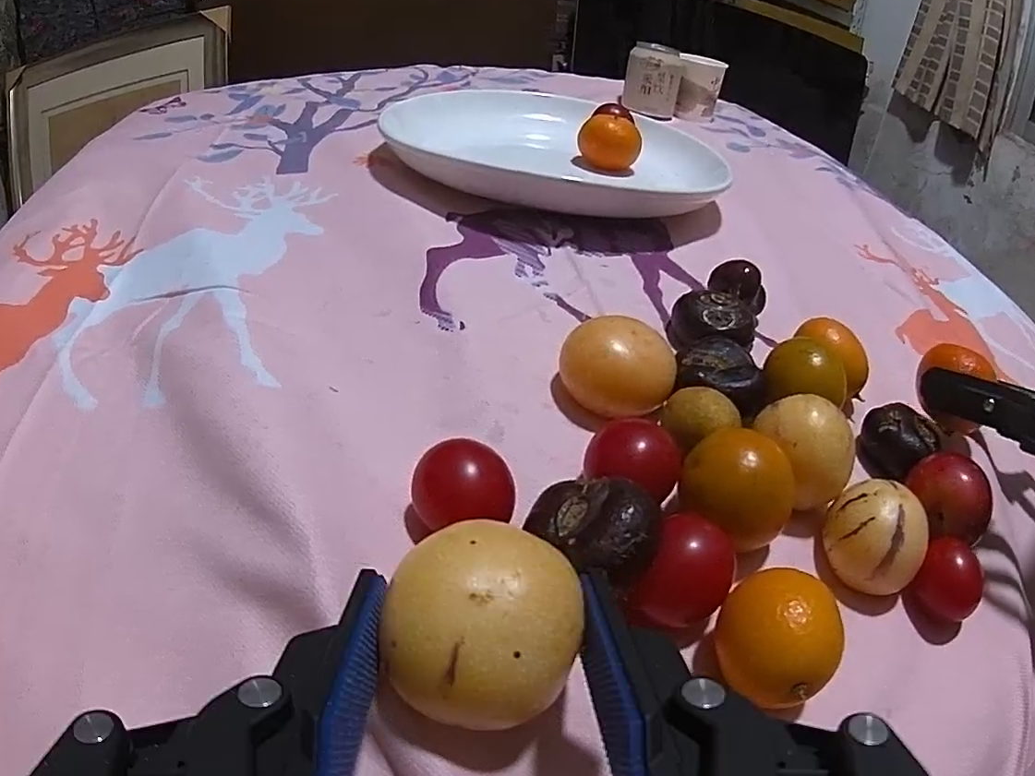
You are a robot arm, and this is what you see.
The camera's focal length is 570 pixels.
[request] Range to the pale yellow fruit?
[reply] 9.6 cm
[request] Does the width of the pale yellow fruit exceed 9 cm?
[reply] No
